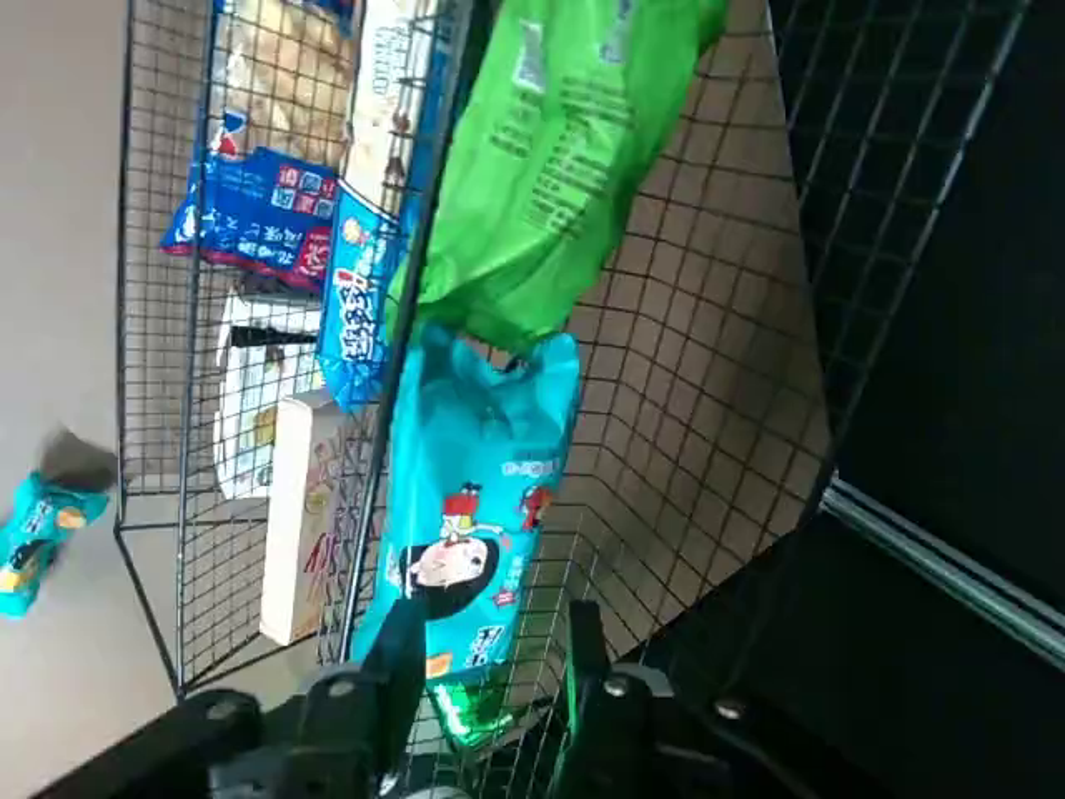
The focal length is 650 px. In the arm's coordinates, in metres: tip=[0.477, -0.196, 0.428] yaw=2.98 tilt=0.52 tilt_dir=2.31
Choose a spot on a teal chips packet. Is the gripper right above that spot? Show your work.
Teal chips packet: at (460, 498)
Where the gripper would land: (454, 547)
Offset right in the picture ≈ 0.003 m
Offset up in the picture ≈ 0.016 m
Picture right, in the arm's axes = (cos(yaw), sin(yaw)) = (cos(2.98), sin(2.98)) = (-0.987, 0.161)
Picture up, in the arm's axes = (-sin(yaw), cos(yaw)) = (-0.161, -0.987)
Move = offset right × picture right + offset up × picture up = 0.003 × (-0.987, 0.161) + 0.016 × (-0.161, -0.987) = (-0.006, -0.015) m
Goal = tip + move = (0.477, -0.196) + (-0.006, -0.015) = (0.471, -0.211) m
Length of the move = √((-0.006)² + (-0.015)²) = 0.016 m
Lined up (within 0.02 m)? 0.016 < 0.02, so yes
